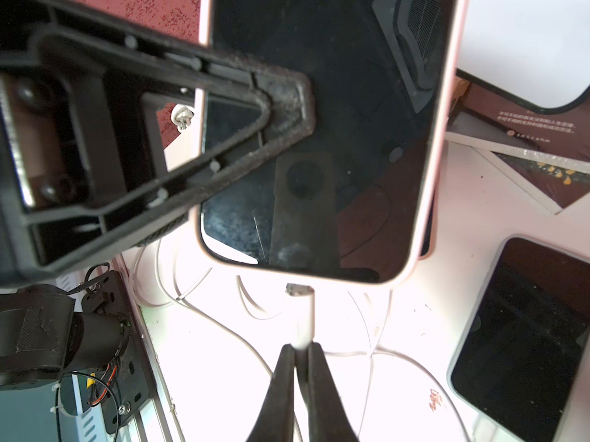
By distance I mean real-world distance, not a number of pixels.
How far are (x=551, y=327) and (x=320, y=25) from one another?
0.279 m

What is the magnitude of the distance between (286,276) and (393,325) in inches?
8.43

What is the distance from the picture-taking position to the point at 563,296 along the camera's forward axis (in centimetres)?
20.7

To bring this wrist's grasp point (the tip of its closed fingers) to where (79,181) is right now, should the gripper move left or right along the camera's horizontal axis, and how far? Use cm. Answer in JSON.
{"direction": "left", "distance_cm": 5.8}

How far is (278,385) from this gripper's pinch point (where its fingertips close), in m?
0.024

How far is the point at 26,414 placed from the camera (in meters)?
0.364

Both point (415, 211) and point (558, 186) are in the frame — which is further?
point (558, 186)

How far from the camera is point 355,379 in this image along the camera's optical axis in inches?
9.69

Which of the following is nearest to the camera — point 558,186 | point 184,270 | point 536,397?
point 536,397

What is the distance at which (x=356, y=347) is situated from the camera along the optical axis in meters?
0.256

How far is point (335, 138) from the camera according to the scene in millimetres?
76

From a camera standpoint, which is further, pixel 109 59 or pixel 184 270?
pixel 184 270

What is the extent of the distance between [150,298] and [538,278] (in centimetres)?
45.6

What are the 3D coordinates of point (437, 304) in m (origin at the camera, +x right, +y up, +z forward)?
(0.141, -0.076, 0.245)

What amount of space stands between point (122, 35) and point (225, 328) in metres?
0.301

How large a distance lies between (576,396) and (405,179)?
0.851ft

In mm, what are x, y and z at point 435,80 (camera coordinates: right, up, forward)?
(42, 39, 72)

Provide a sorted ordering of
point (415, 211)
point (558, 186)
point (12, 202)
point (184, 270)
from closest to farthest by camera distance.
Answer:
point (12, 202) < point (415, 211) < point (558, 186) < point (184, 270)

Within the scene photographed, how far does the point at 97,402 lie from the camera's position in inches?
12.60

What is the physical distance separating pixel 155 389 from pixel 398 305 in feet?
1.007

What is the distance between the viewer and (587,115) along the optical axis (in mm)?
230

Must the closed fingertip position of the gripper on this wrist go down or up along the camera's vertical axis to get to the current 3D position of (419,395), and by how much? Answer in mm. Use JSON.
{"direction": "down", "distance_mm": 98}

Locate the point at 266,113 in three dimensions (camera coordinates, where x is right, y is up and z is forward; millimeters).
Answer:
(-8, 28, 69)

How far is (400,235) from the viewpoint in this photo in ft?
0.257

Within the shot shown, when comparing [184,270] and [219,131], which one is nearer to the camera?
[219,131]

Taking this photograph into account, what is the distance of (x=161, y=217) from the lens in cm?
6.7

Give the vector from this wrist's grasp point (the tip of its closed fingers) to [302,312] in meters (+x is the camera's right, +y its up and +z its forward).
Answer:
(0.001, 0.015, 0.005)
